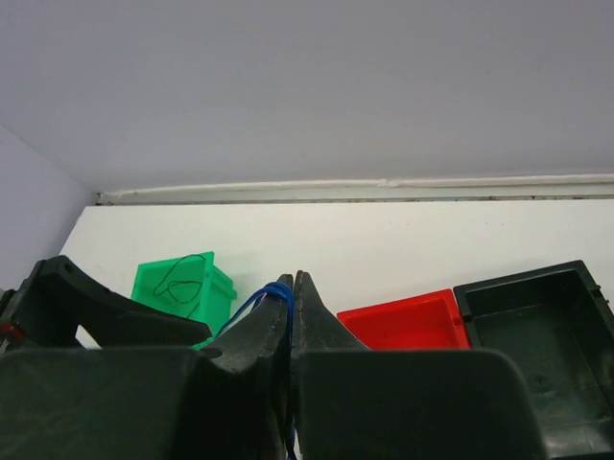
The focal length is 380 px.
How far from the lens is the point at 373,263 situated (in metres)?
0.500

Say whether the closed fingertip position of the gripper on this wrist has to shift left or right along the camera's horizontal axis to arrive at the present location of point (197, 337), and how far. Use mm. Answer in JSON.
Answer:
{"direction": "left", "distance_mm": 81}

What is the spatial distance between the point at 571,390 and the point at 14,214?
858mm

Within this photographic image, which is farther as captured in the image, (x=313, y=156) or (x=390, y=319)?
(x=313, y=156)

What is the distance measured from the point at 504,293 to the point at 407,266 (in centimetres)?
12.8

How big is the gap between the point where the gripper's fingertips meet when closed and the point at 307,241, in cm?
40.4

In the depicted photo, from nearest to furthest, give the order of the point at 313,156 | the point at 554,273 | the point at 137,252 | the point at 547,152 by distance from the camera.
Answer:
1. the point at 554,273
2. the point at 547,152
3. the point at 313,156
4. the point at 137,252

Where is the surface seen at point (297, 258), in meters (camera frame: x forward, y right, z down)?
(0.543, -0.016, 0.036)

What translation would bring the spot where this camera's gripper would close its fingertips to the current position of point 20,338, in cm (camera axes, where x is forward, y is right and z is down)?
(5.8, -15.4, 4.0)

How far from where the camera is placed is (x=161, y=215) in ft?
2.246

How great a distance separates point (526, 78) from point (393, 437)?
1.460 feet

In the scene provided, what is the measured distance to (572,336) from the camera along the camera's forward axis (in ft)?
1.253

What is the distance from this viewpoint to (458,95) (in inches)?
16.31

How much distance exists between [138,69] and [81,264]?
0.397 metres

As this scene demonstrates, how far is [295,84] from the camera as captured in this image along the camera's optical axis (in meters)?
0.447

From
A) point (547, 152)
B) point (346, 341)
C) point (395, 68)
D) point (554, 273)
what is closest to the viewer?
point (346, 341)

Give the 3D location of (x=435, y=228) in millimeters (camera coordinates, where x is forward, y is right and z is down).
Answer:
(496, 165, -6)

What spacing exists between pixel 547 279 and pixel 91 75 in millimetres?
590

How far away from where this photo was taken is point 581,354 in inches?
14.64

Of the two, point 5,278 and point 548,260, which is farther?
point 5,278

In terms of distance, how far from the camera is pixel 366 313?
386 mm

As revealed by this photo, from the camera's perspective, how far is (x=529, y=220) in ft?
1.508

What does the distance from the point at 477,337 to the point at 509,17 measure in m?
0.287

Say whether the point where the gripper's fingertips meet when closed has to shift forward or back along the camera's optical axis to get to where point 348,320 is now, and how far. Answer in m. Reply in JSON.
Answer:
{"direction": "forward", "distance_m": 0.243}

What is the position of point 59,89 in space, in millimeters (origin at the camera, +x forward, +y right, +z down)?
(534, -355, -204)

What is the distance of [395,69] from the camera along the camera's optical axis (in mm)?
401

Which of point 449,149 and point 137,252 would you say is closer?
point 449,149
